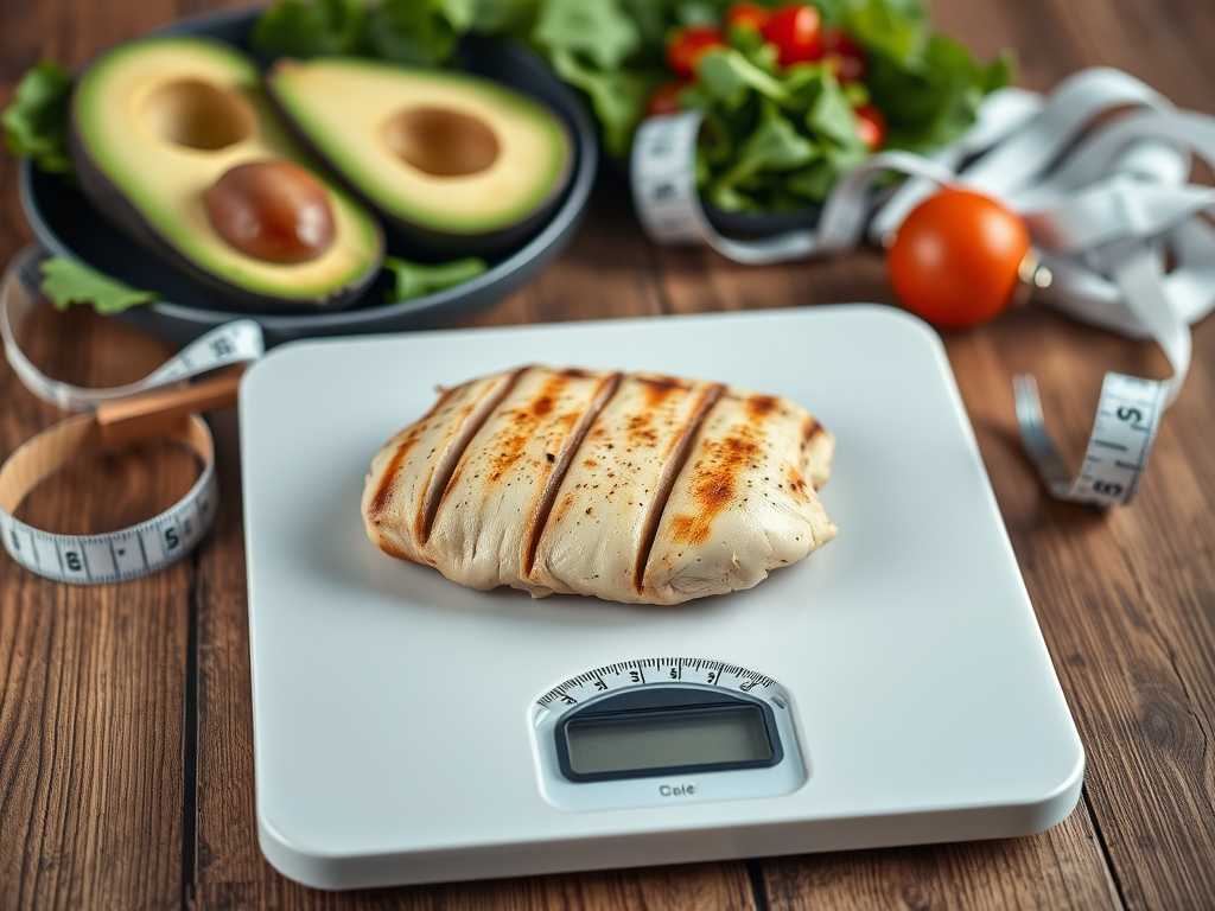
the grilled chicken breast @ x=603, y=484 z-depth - 22 in.
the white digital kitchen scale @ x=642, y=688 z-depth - 22 in.
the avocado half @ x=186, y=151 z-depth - 28 in.
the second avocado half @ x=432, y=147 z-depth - 30 in.
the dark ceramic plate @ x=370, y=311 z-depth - 27 in.
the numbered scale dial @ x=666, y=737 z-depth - 22 in.
